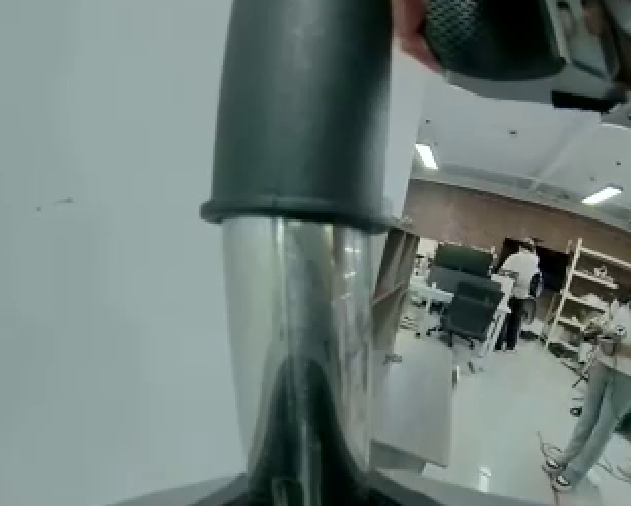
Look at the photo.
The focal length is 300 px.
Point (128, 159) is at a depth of 14 in.
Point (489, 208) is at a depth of 217 in.
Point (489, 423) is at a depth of 92 in.
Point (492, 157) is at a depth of 196 in.
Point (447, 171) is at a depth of 225 in.
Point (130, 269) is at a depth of 15 in.
